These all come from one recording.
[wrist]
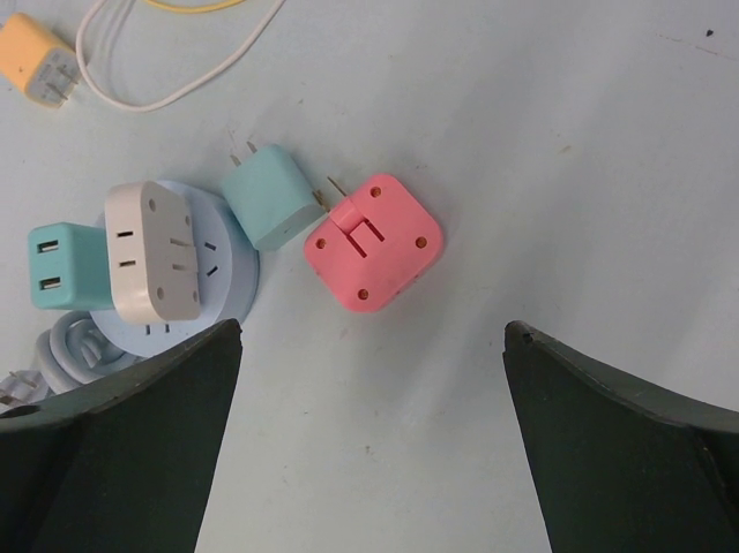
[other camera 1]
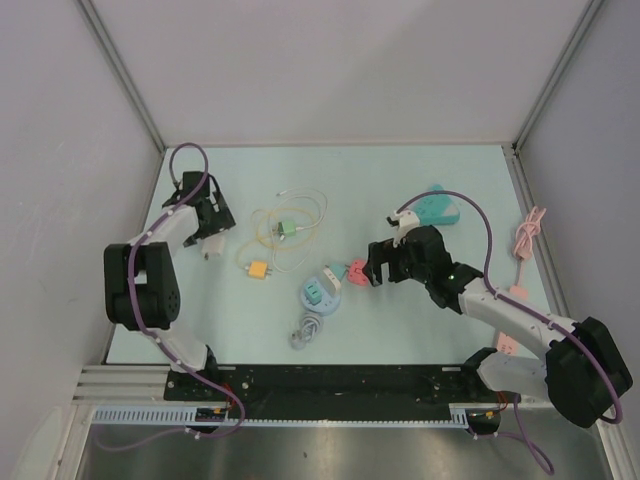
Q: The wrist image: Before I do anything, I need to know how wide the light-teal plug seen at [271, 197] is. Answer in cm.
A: I'd estimate 4.3 cm.
